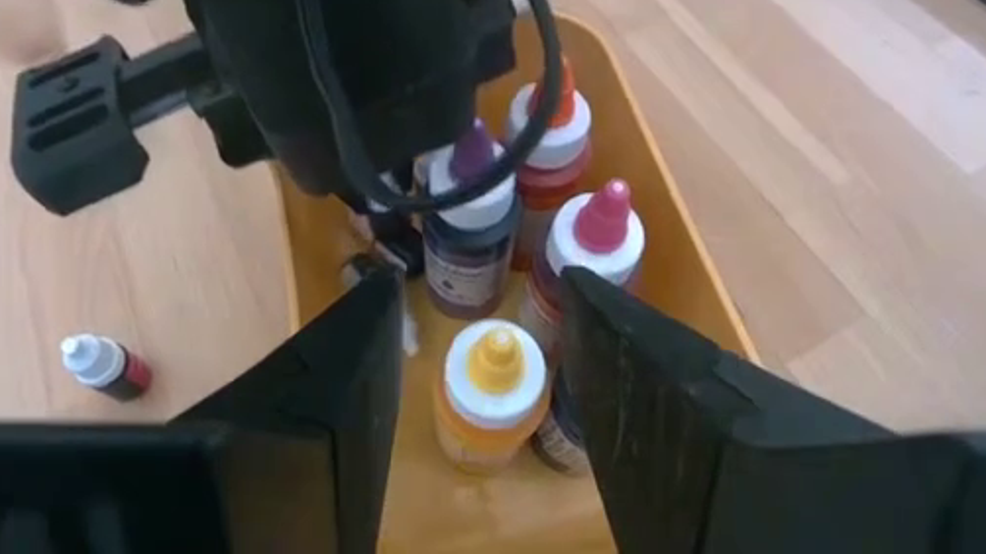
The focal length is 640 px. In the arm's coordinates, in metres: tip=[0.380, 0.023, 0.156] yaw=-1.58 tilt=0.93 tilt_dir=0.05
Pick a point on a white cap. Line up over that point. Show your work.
White cap: pixel (490, 409)
Going straight down, the gripper lands at: (483, 419)
Offset right in the image ~ 0.002 m
Offset up in the image ~ 0.002 m
Image right, in the arm's axes = (cos(yaw), sin(yaw)) = (cos(-1.58), sin(-1.58)) = (-0.009, -1.000)
Image up, in the arm's axes = (-sin(yaw), cos(yaw)) = (1.000, -0.009)
Move = offset right * image right + offset up * image up = 0.002 * (-0.009, -1.000) + 0.002 * (1.000, -0.009) = (0.002, -0.002) m
Target = tip + move = (0.380, 0.023) + (0.002, -0.002) = (0.382, 0.021) m
Distance to move = sqrt(0.002**2 + (-0.002)**2) = 0.003 m
Already lined up (within 0.02 m)? 0.003 < 0.02, so yes
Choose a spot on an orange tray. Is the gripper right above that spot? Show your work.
Orange tray: pixel (521, 511)
Going straight down, the gripper lands at: (483, 419)
Offset right in the image ~ 0.014 m
Offset up in the image ~ -0.012 m
Image right, in the arm's axes = (cos(yaw), sin(yaw)) = (cos(-1.58), sin(-1.58)) = (-0.009, -1.000)
Image up, in the arm's axes = (-sin(yaw), cos(yaw)) = (1.000, -0.009)
Move = offset right * image right + offset up * image up = 0.014 * (-0.009, -1.000) + (-0.012) * (1.000, -0.009) = (-0.012, -0.014) m
Target = tip + move = (0.380, 0.023) + (-0.012, -0.014) = (0.368, 0.009) m
Distance to move = sqrt((-0.012)**2 + (-0.014)**2) = 0.018 m
Lined up (within 0.02 m)? 0.018 < 0.02, so yes
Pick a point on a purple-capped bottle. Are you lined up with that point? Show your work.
Purple-capped bottle: pixel (468, 230)
Going straight down, the gripper lands at: (483, 419)
Offset right in the image ~ -0.002 m
Offset up in the image ~ 0.062 m
Image right, in the arm's axes = (cos(yaw), sin(yaw)) = (cos(-1.58), sin(-1.58)) = (-0.009, -1.000)
Image up, in the arm's axes = (-sin(yaw), cos(yaw)) = (1.000, -0.009)
Move = offset right * image right + offset up * image up = -0.002 * (-0.009, -1.000) + 0.062 * (1.000, -0.009) = (0.062, 0.001) m
Target = tip + move = (0.380, 0.023) + (0.062, 0.001) = (0.442, 0.024) m
Distance to move = sqrt(0.062**2 + 0.001**2) = 0.062 m
Lined up (within 0.02 m)? 0.062 >= 0.02, so no
